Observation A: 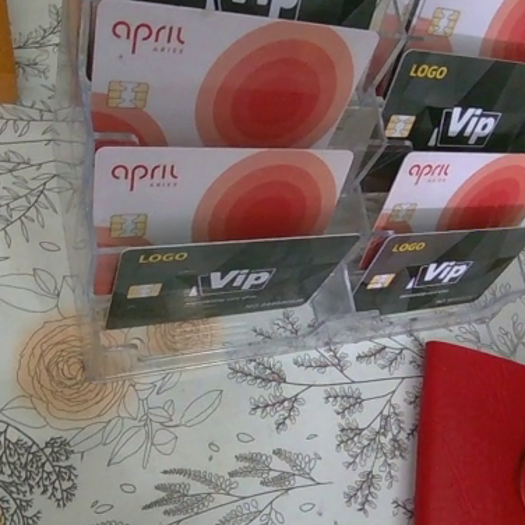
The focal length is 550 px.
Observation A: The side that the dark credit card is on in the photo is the left.
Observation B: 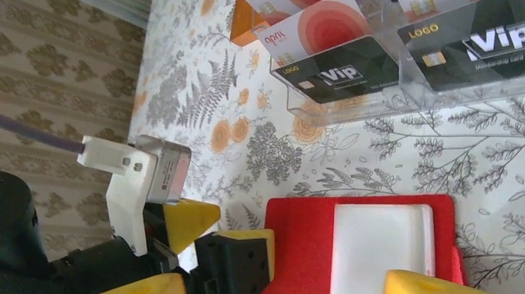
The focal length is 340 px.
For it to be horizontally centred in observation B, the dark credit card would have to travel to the left.
